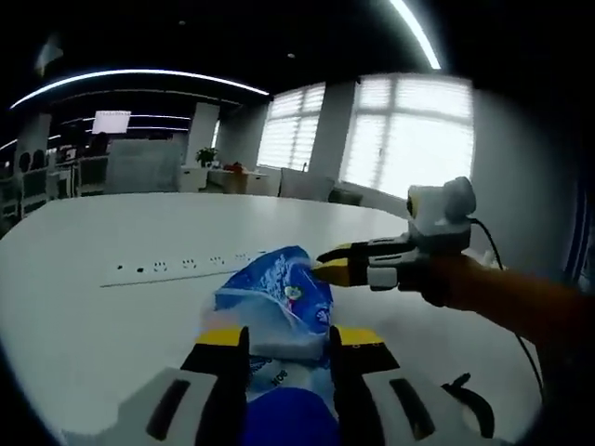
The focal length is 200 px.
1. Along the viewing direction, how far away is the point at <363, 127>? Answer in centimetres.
233.3cm.
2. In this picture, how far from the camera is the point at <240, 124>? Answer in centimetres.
Its depth is about 498.2cm.
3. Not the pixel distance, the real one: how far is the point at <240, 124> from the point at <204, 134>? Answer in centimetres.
It comes to 111.3cm.
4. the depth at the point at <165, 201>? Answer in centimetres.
The depth is 53.2cm.
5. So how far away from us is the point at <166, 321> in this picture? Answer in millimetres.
Roughly 145mm from the viewpoint.
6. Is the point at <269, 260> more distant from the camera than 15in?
no
